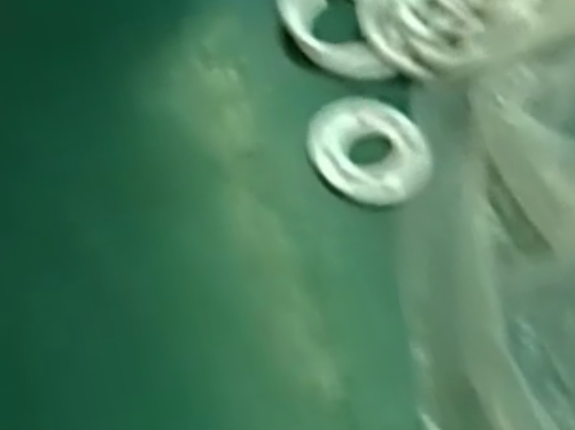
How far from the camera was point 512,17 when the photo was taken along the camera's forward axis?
1.550 feet

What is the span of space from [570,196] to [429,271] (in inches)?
2.18

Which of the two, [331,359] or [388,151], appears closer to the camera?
[331,359]

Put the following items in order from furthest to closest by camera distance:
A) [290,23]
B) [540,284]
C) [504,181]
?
[290,23] > [504,181] > [540,284]

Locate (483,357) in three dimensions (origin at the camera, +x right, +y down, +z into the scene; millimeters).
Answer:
(61, 44, 365)

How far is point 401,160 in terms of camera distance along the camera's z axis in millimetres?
444

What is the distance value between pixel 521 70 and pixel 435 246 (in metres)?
0.09

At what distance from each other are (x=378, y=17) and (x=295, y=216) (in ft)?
0.35

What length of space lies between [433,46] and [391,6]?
0.03 metres

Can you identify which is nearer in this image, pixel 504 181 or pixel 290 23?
pixel 504 181

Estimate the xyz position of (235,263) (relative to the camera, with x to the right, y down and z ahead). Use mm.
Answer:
(-19, 18, 416)

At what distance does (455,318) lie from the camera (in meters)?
0.38

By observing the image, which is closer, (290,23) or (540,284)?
(540,284)

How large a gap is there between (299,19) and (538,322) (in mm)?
171

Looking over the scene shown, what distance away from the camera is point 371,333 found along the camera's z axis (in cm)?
40.8

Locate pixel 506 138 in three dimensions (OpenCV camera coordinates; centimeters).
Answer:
(8.0, -2.8, 42.4)

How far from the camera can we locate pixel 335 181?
437 mm

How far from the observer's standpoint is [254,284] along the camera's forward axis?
41.2cm

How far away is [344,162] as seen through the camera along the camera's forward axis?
43.8 centimetres

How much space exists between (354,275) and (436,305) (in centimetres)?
3.7

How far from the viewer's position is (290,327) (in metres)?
0.41

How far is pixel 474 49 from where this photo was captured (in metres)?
0.46

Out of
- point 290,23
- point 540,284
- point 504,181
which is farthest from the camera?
point 290,23
